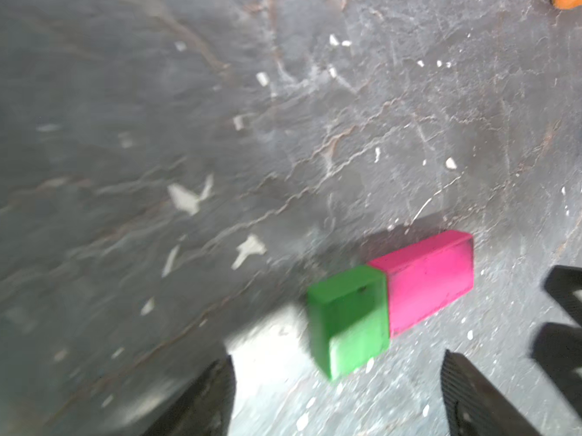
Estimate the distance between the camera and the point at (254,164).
~9.6 centimeters
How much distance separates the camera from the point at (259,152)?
~9.7 centimeters
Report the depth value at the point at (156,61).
~8.2 centimeters
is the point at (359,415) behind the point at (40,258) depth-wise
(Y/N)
Y
